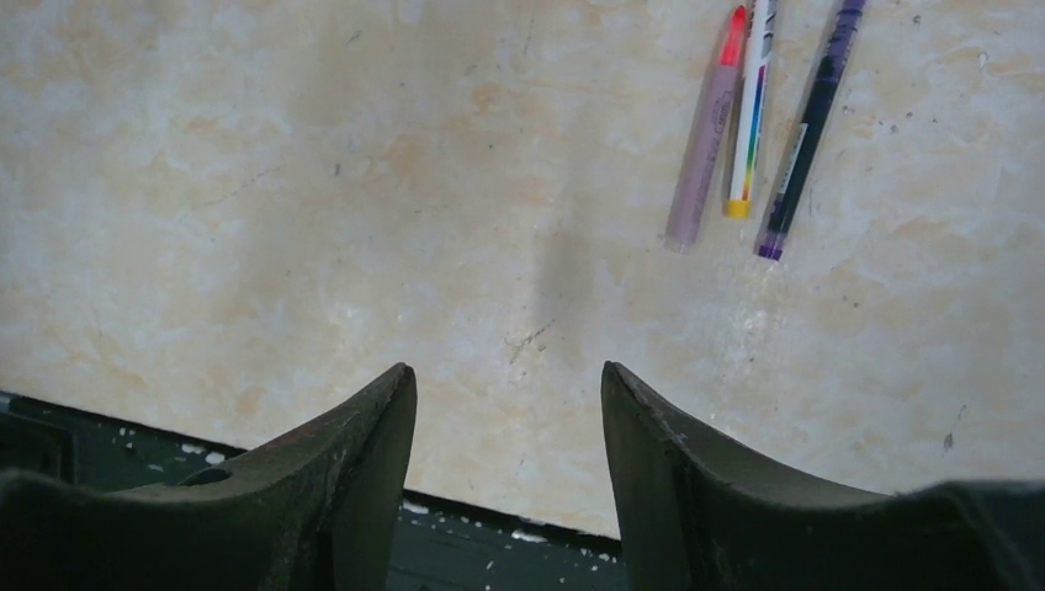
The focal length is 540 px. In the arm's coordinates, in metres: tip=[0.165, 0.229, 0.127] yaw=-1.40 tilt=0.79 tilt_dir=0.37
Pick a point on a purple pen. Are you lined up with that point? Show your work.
Purple pen: at (709, 122)
Spot straight below the gripper: (559, 317)
Gap right in the image: about 0.065 m
Gap up in the image: about 0.088 m
Image right, in the arm's axes = (cos(yaw), sin(yaw)) = (cos(-1.40), sin(-1.40)) = (0.170, -0.985)
Image up, in the arm's axes = (-sin(yaw), cos(yaw)) = (0.985, 0.170)
Move = gap right * image right + gap up * image up = 0.065 * (0.170, -0.985) + 0.088 * (0.985, 0.170) = (0.098, -0.049) m
New position = tip + move = (0.165, 0.229) + (0.098, -0.049) = (0.263, 0.180) m
Length of the move = sqrt(0.098^2 + (-0.049)^2) = 0.110 m
Lined up (within 0.02 m)? 0.110 >= 0.02, so no
